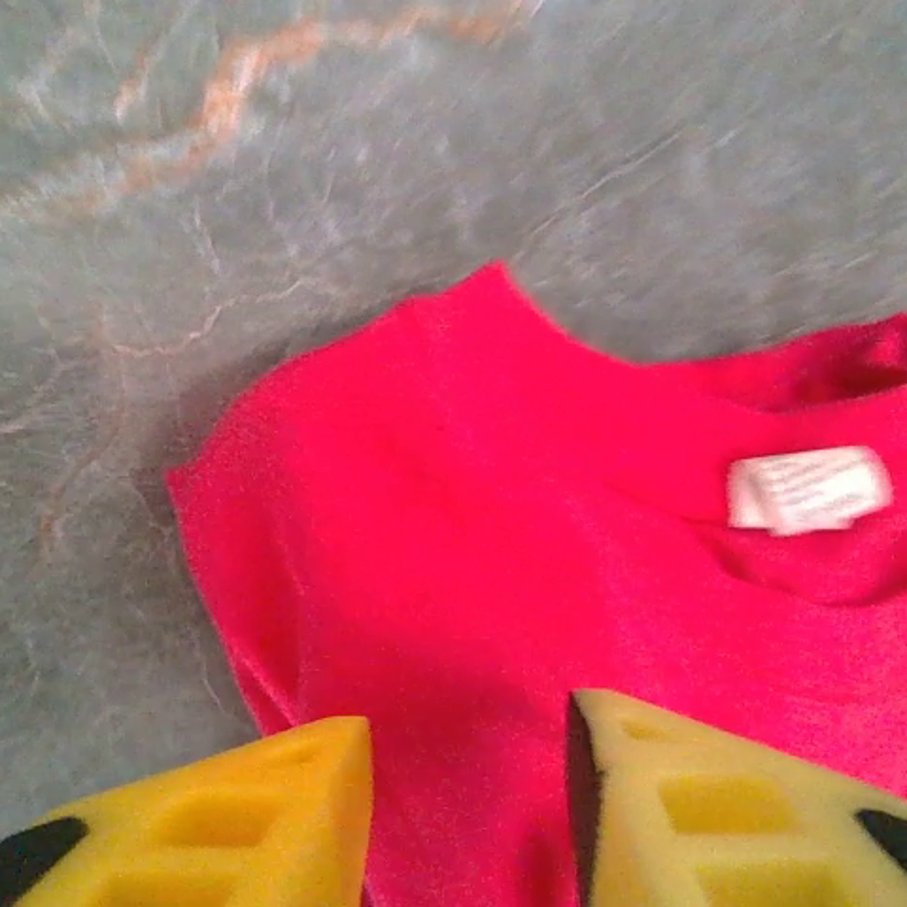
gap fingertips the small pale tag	0.116 m.
